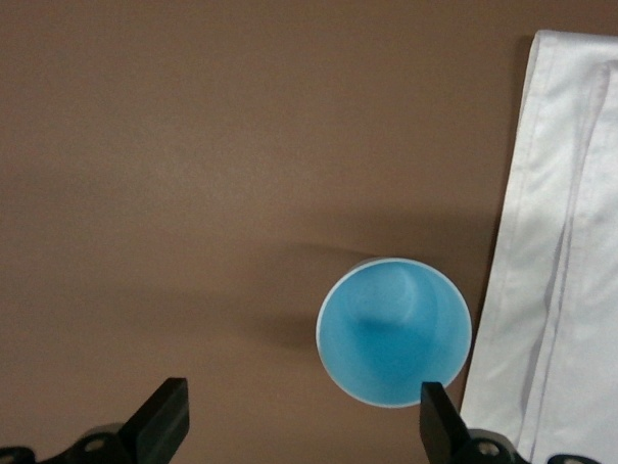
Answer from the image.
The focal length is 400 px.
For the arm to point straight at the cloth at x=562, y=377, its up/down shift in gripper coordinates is 3.8cm down.
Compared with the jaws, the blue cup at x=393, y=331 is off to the right.
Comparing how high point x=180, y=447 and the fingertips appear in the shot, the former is lower.
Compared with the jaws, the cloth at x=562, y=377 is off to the right.
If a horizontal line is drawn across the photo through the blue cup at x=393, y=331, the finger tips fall below it.
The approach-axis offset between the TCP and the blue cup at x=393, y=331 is 11.3cm.
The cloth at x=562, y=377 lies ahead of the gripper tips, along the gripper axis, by 11.0cm.
